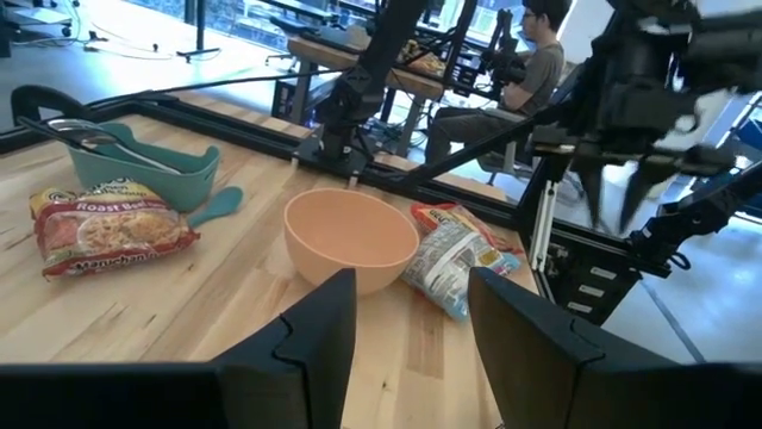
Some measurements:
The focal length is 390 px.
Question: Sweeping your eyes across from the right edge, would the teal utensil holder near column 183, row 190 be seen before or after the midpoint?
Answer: after

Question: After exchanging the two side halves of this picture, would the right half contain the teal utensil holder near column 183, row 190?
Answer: yes

